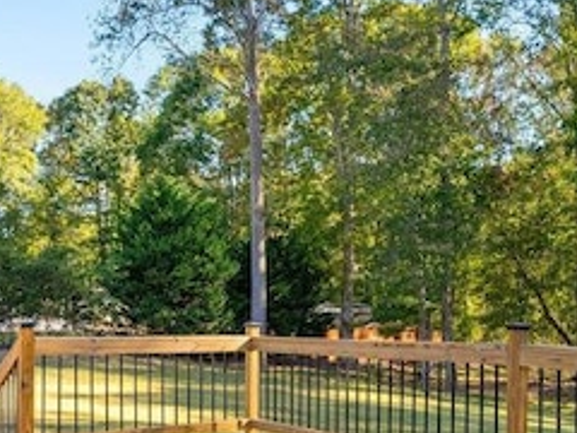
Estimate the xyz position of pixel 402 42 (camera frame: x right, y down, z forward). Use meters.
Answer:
(2.09, -3.10, 14.47)

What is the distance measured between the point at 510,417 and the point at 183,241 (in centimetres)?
1491

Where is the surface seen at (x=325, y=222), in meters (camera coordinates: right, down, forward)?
(0.88, 0.18, 18.06)

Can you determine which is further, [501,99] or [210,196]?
[210,196]

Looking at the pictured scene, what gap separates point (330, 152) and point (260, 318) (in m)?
4.73

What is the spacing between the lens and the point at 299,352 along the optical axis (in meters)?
5.65

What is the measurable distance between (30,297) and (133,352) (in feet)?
52.3

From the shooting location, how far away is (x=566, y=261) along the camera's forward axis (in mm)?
15277

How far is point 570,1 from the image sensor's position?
45.8 ft

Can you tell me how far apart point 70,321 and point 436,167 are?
11.6 meters

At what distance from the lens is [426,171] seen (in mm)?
14234

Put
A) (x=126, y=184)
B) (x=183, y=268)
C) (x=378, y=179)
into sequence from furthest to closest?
(x=126, y=184)
(x=183, y=268)
(x=378, y=179)

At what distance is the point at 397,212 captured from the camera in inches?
567

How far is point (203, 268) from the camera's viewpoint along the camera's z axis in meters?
18.7

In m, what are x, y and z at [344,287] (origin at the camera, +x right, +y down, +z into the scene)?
(1.22, 1.54, 16.64)

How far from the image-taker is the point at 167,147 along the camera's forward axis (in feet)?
71.7

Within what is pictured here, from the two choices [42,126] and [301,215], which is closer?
[301,215]

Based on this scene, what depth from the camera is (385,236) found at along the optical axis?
15.0m

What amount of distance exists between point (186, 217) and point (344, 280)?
4399 mm

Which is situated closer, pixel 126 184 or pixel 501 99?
pixel 501 99

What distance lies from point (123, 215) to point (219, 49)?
247 inches

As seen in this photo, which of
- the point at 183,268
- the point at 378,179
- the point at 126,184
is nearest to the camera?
the point at 378,179

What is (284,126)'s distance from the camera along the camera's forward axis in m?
19.2
